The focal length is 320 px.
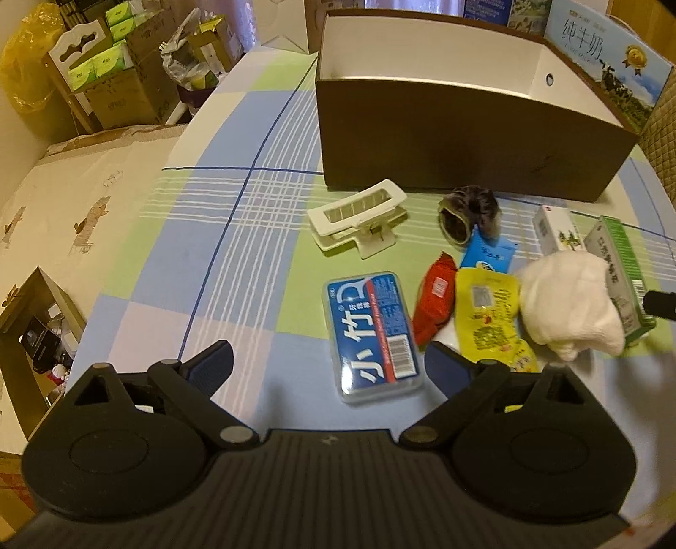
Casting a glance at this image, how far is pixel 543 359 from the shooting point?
0.208 meters

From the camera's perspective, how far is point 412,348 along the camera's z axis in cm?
19.3

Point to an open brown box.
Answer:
(464,139)

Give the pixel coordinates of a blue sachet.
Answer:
[485,254]

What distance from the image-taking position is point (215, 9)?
1.091 meters

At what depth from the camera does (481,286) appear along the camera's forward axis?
202mm

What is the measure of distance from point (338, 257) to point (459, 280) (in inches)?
4.30

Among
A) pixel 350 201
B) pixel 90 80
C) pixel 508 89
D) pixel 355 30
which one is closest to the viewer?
pixel 350 201

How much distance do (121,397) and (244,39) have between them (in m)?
1.325

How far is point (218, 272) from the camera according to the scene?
266mm

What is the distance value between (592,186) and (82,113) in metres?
1.496

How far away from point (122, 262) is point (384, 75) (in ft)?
1.432

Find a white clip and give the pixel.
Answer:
(358, 216)

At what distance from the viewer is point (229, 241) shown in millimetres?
283

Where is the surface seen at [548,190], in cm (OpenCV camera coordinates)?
(24.4, -8.8, 28.3)

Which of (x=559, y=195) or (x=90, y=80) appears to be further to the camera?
(x=90, y=80)

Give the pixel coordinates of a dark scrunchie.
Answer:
(468,211)

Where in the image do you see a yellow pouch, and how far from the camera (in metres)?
(489, 321), 0.199 metres

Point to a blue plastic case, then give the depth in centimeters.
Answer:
[371,334], 19.8 centimeters

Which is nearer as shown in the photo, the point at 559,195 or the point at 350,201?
the point at 350,201

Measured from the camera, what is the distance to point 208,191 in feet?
1.042

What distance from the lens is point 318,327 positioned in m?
0.237

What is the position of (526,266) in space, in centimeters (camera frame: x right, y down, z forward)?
(16.7, -0.2, 23.1)
